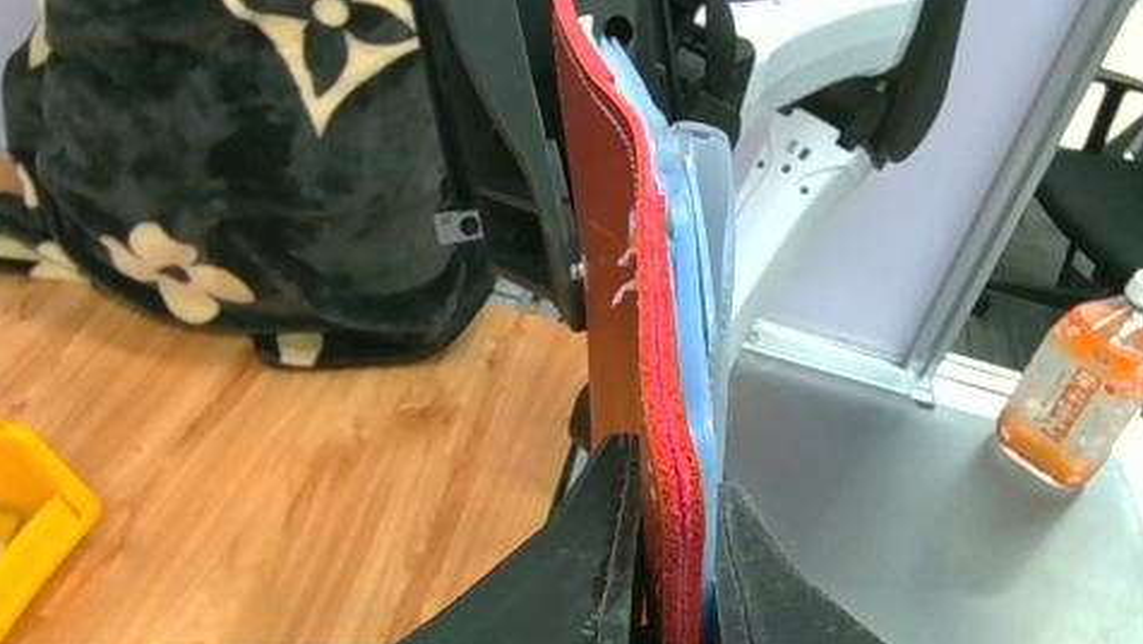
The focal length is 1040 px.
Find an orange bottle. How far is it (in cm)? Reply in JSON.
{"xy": [1093, 378], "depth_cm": 85.9}
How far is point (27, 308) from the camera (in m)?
0.774
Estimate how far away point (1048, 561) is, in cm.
85.7
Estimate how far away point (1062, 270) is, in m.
2.810
